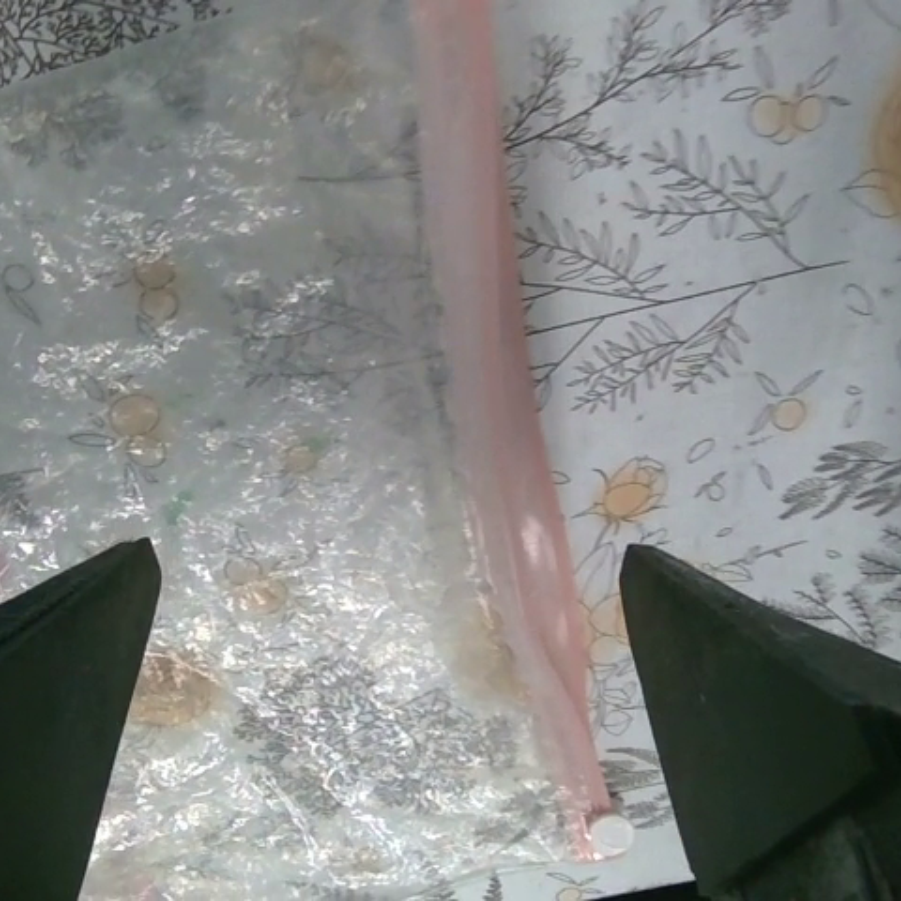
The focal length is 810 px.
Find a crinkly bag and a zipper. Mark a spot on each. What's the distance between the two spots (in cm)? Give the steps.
Crinkly bag: pixel (162, 413), depth ≈ 20.4 cm
Zipper: pixel (496, 376), depth ≈ 20.8 cm
Difference in the image plane ≈ 8.5 cm
Depth difference = 20.8 - 20.4 = 0.4 cm
Distance = √(difference in the image plane² + depth difference²) = √(8.5² + 0.4²) = 8.5 cm
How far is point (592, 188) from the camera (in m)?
0.193
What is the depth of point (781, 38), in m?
0.185
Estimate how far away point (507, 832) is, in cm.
26.3
